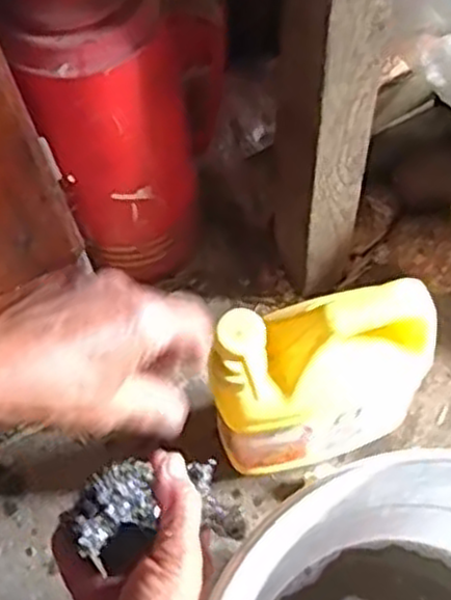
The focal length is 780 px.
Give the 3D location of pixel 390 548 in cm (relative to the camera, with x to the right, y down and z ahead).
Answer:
(11.8, 17.7, 56.8)

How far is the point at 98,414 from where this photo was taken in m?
0.347

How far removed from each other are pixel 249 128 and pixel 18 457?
35.8 cm

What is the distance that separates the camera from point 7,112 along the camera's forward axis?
40.5 centimetres

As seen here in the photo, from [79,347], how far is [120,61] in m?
0.230

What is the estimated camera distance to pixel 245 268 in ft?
2.538

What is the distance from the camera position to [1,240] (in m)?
0.490

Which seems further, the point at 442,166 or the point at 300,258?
the point at 442,166

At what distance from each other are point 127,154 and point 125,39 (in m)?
0.098

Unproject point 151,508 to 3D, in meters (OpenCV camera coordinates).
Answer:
(-0.037, 0.104, 0.404)

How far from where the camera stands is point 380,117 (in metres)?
0.693

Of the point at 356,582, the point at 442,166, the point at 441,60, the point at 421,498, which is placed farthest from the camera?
the point at 442,166

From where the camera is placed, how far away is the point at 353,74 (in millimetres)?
508

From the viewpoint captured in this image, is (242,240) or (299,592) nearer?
(299,592)

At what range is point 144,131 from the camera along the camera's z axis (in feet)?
1.808

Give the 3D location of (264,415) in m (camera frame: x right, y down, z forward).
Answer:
(0.025, 0.073, 0.504)

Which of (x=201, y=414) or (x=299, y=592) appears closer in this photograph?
(x=299, y=592)

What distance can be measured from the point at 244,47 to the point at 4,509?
0.481 m

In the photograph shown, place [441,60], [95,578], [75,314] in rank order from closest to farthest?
[75,314]
[95,578]
[441,60]

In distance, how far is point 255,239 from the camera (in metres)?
0.770

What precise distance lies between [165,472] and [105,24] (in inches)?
10.63

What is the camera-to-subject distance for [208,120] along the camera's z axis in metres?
0.629

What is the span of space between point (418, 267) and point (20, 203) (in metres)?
0.369
